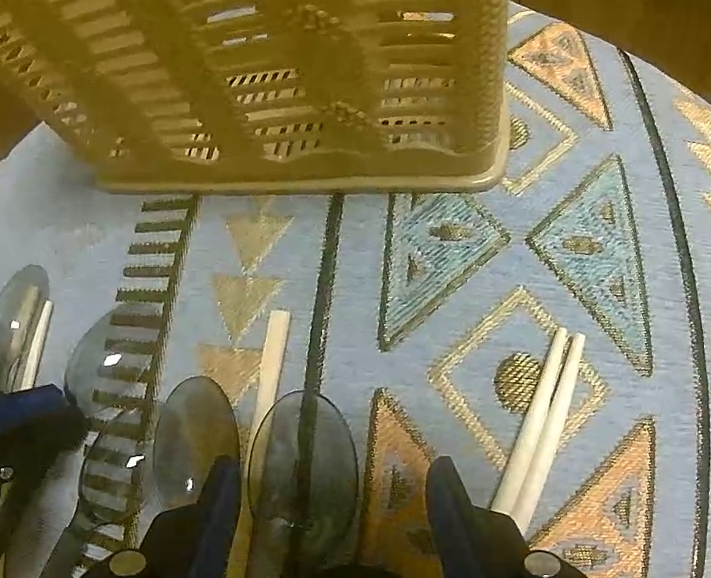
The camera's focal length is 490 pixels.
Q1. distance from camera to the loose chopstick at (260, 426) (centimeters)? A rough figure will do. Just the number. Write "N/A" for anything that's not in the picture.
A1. 15

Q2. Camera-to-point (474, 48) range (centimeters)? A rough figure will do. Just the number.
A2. 12

